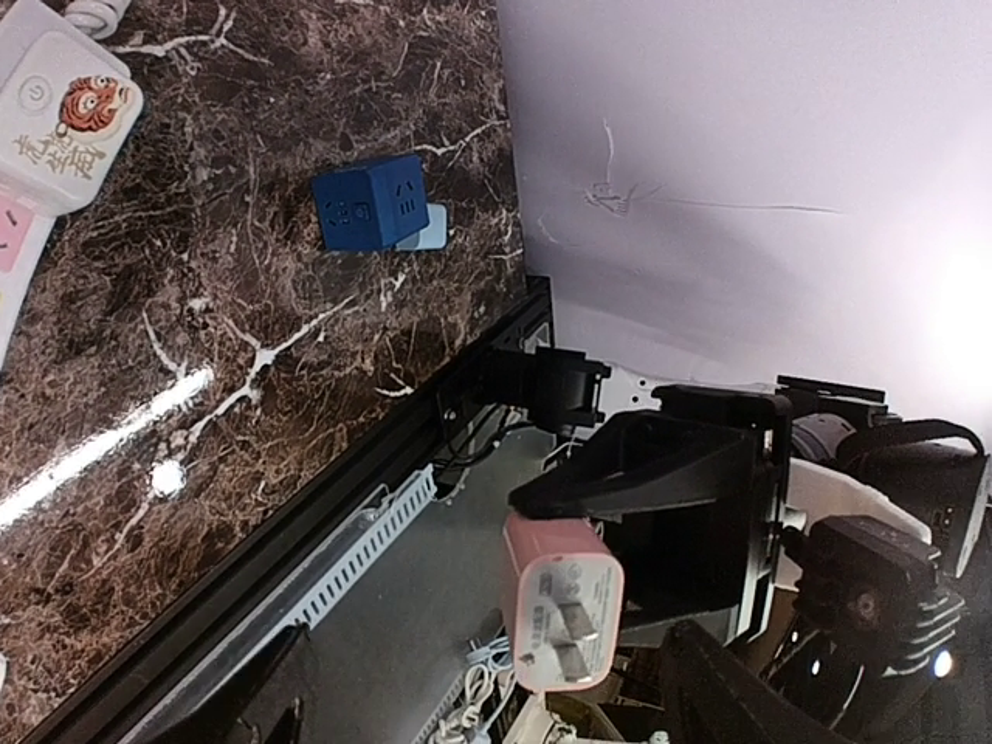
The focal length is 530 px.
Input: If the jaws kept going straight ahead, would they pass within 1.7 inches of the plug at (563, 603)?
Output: Yes
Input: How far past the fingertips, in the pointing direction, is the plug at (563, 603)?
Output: 2.8 centimetres
